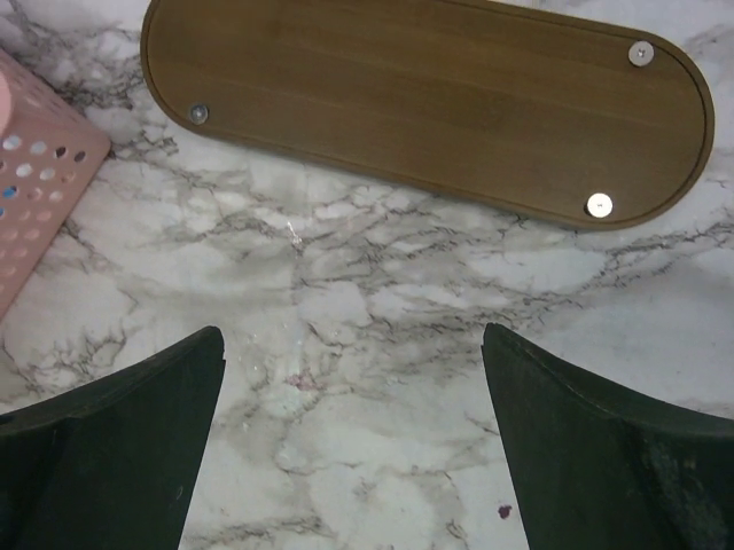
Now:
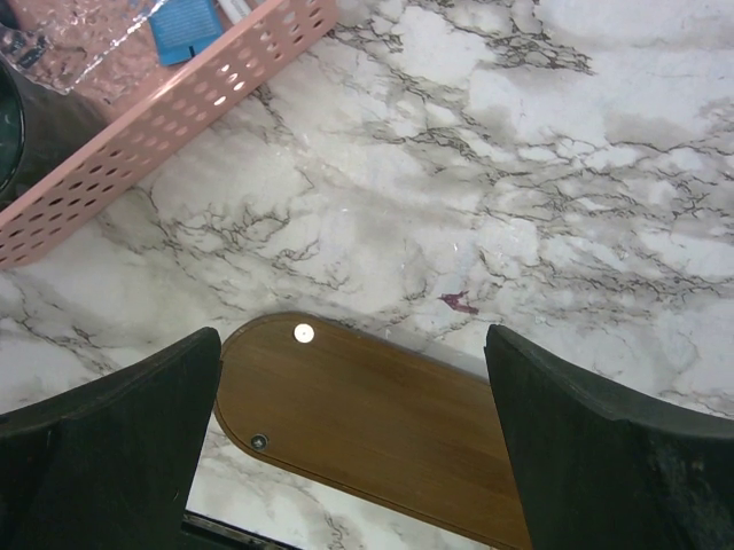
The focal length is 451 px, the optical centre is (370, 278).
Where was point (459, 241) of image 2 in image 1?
[285, 319]
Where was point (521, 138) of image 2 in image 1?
[314, 199]
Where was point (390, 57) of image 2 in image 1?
[169, 160]
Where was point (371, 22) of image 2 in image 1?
[143, 133]
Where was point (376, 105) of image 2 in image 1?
[171, 209]
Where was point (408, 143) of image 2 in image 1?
[209, 237]
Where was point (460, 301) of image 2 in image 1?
[305, 380]
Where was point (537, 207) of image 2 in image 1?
[352, 265]
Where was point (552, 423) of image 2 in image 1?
on the gripper
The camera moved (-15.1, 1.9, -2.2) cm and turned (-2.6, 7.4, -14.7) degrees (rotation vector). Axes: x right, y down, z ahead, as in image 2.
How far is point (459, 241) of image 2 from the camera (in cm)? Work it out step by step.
Match in image 1: (285, 319)
Lens distortion: small
With the camera's turn undone = (285, 319) rotated by (2.6, -7.4, 14.7) degrees = (218, 268)
Disparity in x = 218 - 459 = -241 px
Pixels from centre = 218 - 370 = -152 px
Depth = (focal length * move right - pixels from centre * move ahead) / disparity = (451 * (-15.1) - (-152) * (-2.2)) / (-241) = (-6810.1 - 334.4) / (-241) = -7144.5 / (-241) = 29.6 cm
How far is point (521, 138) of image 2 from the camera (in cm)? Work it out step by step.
Match in image 1: (314, 199)
Lens distortion: small
With the camera's turn undone = (314, 199) rotated by (2.6, -7.4, 14.7) degrees = (279, 156)
Disparity in x = 279 - 521 = -242 px
Pixels from centre = 279 - 370 = -91 px
Depth = (focal length * move right - pixels from centre * move ahead) / disparity = (451 * (-15.1) - (-91) * (-2.2)) / (-242) = (-6810.1 - 200.2) / (-242) = -7010.3 / (-242) = 29.0 cm
